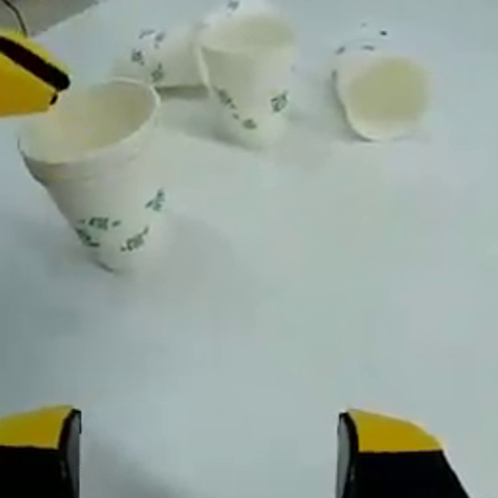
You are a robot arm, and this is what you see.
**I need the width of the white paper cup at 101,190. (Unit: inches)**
2.5

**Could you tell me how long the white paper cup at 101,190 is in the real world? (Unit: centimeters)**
9.8

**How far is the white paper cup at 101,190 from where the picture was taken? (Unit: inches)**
7.5

